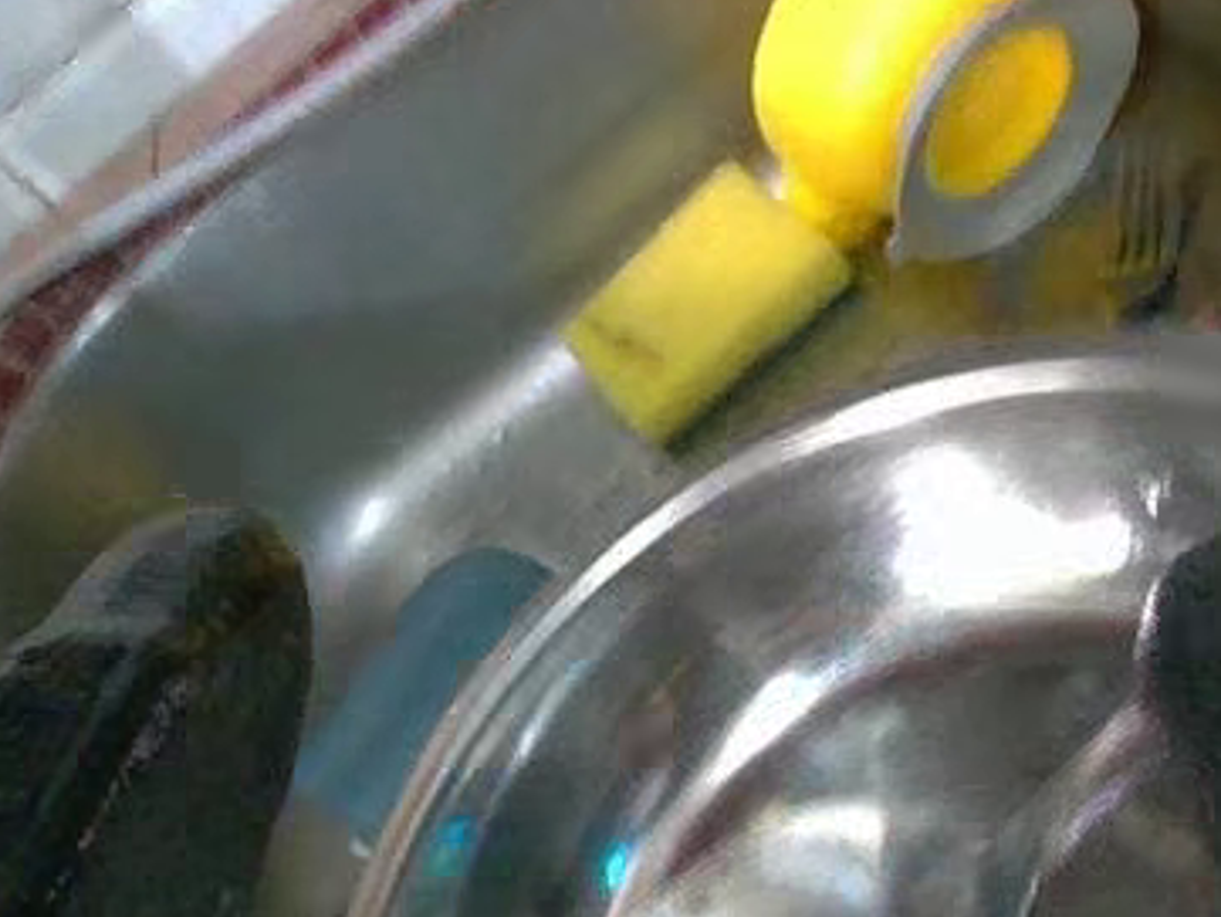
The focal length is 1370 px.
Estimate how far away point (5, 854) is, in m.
0.06
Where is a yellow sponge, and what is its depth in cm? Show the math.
Pixel: (735, 275)
Edge pixels: (610, 399), (794, 215)
Size in pixels = sqrt((794 - 610)**2 + (399 - 215)**2) = 260 px
Physical size ~ 8.6 cm
Distance from the camera = focal length * physical size / size in pixels = 1370 * 8.6 / 260 = 45.3 cm
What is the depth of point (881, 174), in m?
0.40
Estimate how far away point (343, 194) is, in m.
0.46
